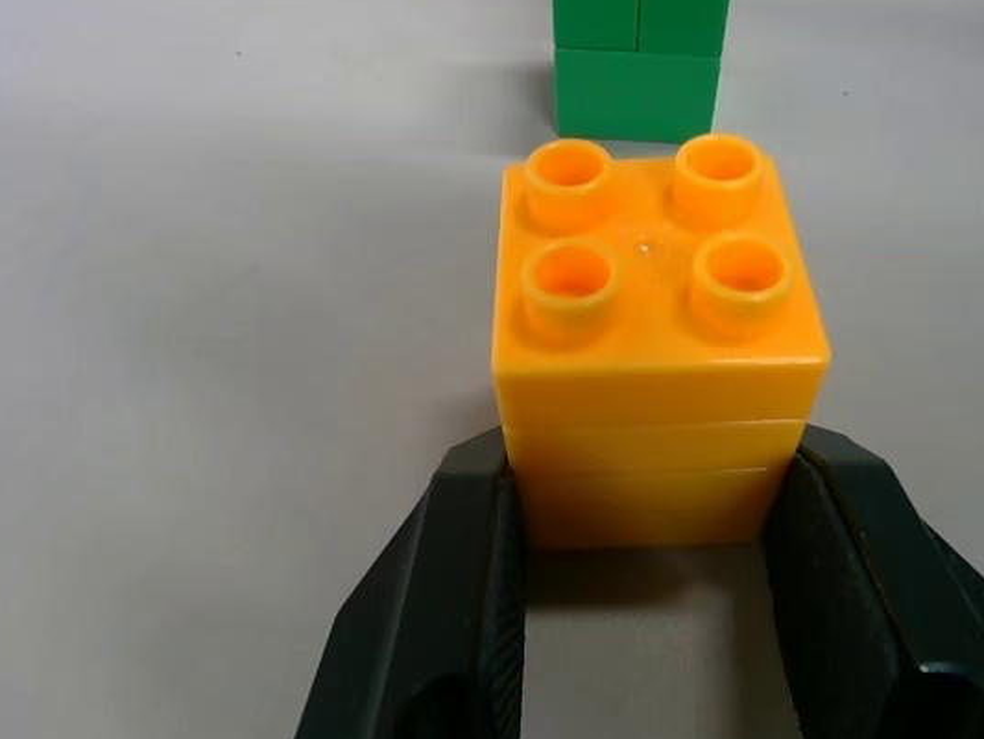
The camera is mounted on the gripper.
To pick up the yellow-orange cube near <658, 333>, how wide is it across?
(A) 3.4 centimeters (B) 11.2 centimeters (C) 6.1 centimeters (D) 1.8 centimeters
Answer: (A)
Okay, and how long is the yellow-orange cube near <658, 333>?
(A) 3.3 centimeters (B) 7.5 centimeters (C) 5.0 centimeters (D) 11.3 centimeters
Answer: (C)
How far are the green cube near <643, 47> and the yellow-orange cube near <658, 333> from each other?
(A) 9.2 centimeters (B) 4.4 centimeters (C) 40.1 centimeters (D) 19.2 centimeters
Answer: (A)
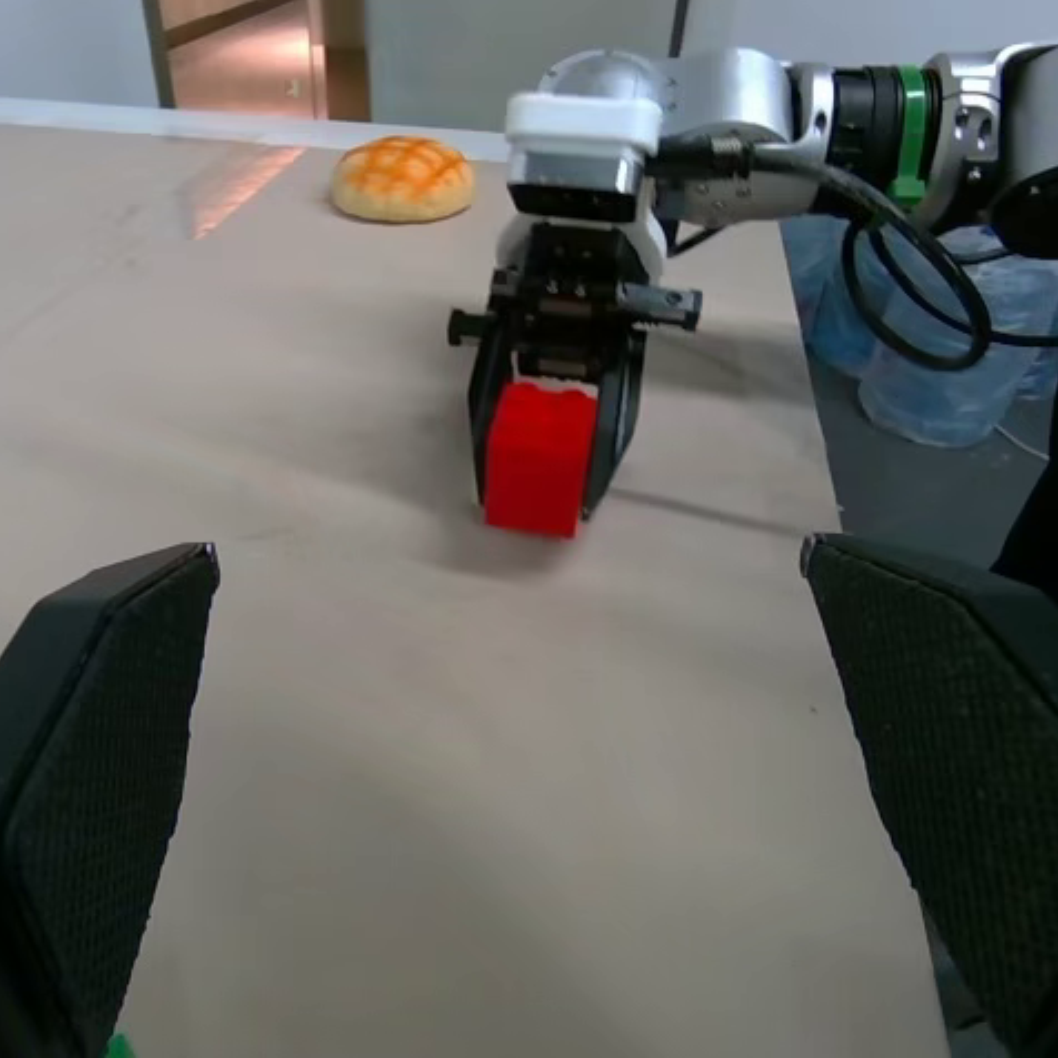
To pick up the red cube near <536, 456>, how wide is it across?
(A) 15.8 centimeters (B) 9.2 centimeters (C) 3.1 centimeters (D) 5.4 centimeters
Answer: (C)
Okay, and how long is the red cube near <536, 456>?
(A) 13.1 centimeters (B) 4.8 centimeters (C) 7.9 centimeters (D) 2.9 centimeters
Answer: (B)
